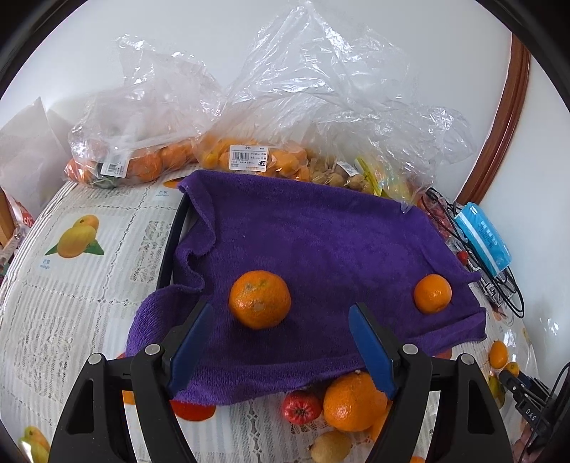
<question>Tell me the distance from the viewpoint to the small red fruit seen at <301, 407>. (in meters) Answer in JSON.</question>
<answer>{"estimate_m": 0.106}</answer>
<question>Tell me the distance from the viewpoint to the purple towel. (in meters) Answer in JSON.</question>
<answer>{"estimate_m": 0.238}</answer>
<question>Tell me the distance from the viewpoint to the orange seen at <260, 298>. (in meters) Answer in JSON.</question>
<answer>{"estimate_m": 0.138}</answer>
<question>Would you mind estimating how wide the orange seen at <260, 298> is, in meters? Answer in JSON.</question>
<answer>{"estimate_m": 0.041}</answer>
<question>How far off is the small red fruit seen at <301, 407> from the orange seen at <260, 298>, in meters? Answer in JSON.</question>
<answer>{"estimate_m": 0.076}</answer>
